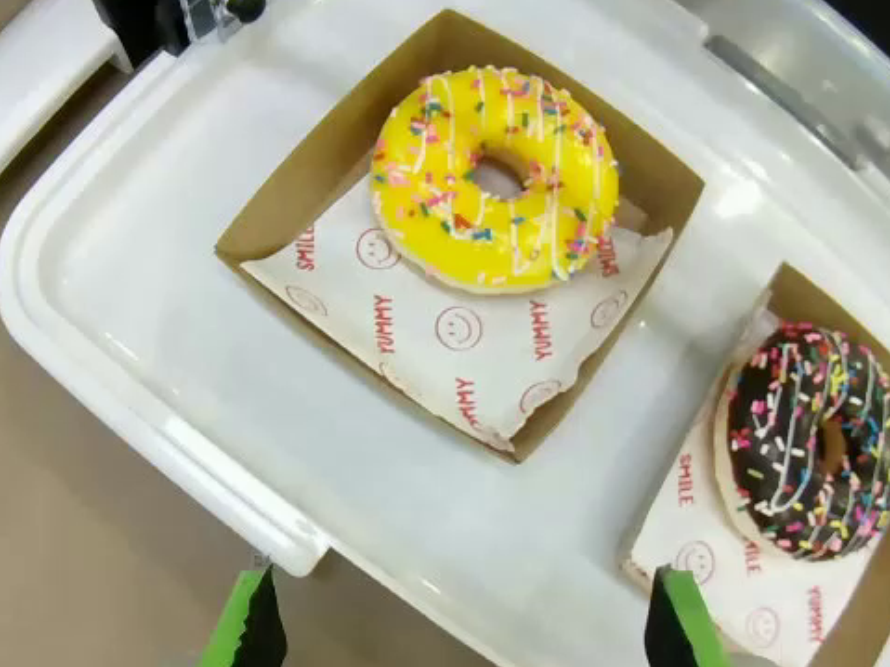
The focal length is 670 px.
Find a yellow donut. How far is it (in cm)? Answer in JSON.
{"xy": [485, 242], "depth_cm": 23.2}
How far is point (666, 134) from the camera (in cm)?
28.3
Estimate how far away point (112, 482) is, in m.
0.239
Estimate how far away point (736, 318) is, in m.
0.270
